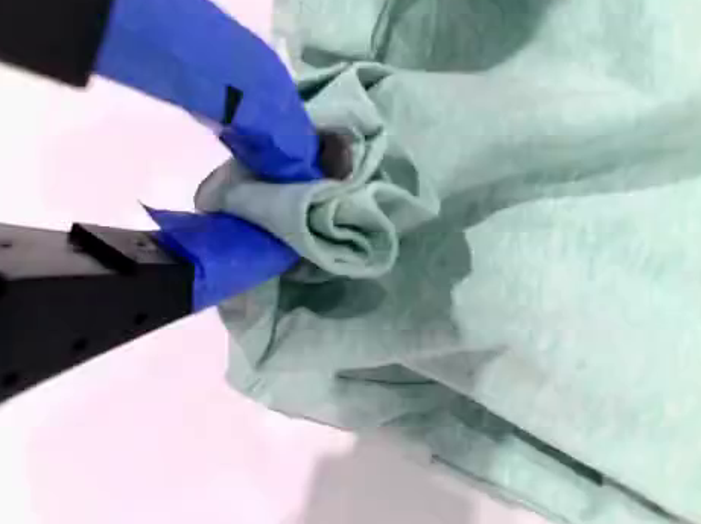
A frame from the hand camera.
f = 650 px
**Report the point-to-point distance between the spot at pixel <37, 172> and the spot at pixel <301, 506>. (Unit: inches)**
6.5

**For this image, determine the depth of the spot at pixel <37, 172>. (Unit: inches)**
9.7

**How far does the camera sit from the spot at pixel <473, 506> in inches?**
5.8

